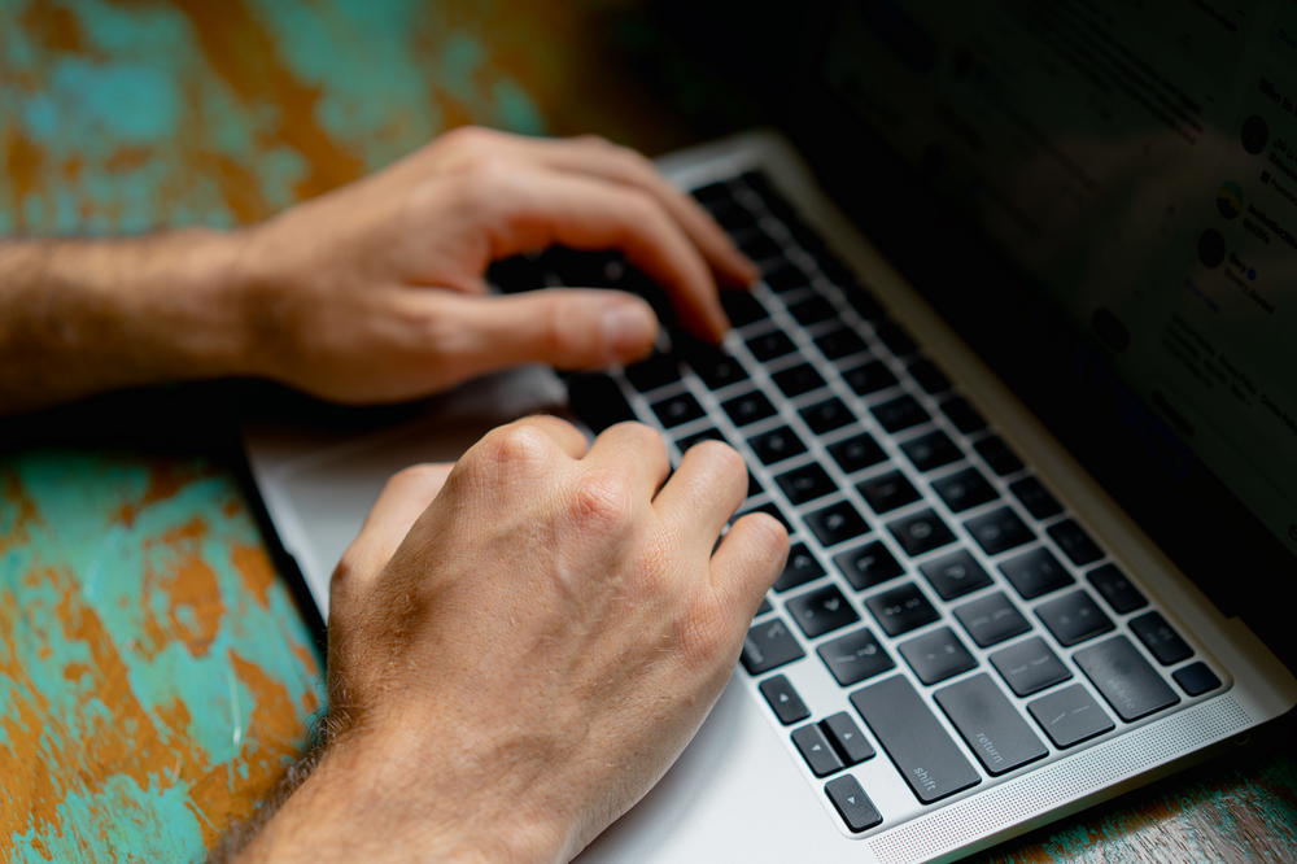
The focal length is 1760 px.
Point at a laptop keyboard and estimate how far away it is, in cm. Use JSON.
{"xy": [886, 529], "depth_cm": 51.9}
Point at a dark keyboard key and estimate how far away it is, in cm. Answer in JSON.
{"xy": [913, 740], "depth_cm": 46.7}
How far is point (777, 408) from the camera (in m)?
0.558
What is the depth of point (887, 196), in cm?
60.1
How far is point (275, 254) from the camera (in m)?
0.566
